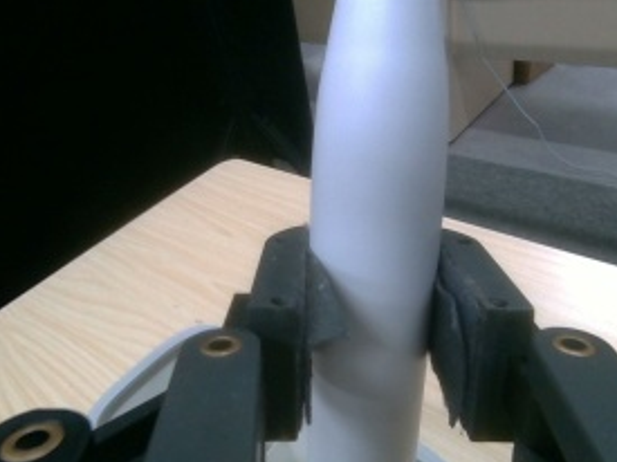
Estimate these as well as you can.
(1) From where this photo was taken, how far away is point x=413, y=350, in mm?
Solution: From where the picture was taken, point x=413, y=350 is about 92 mm away.
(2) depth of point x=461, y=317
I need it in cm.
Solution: Point x=461, y=317 has a depth from the camera of 8.0 cm.
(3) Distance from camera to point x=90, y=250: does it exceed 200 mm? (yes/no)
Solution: Yes
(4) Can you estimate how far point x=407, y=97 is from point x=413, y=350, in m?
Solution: Point x=407, y=97 lies at a distance from point x=413, y=350 of about 0.047 m.
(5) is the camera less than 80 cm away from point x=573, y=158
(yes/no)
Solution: No
